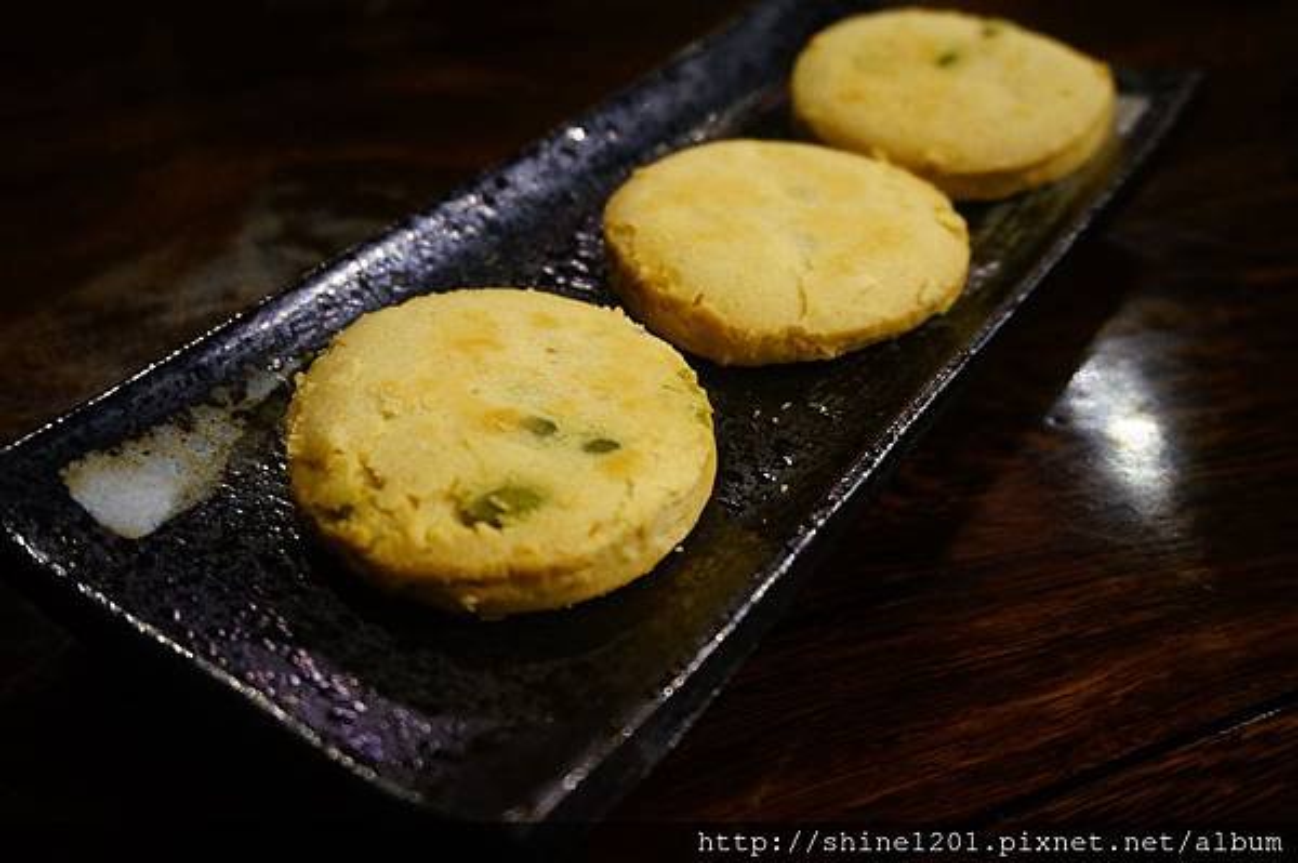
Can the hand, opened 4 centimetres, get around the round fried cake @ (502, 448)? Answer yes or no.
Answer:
No
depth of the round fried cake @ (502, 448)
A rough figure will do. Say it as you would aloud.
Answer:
Twenty-seven centimetres
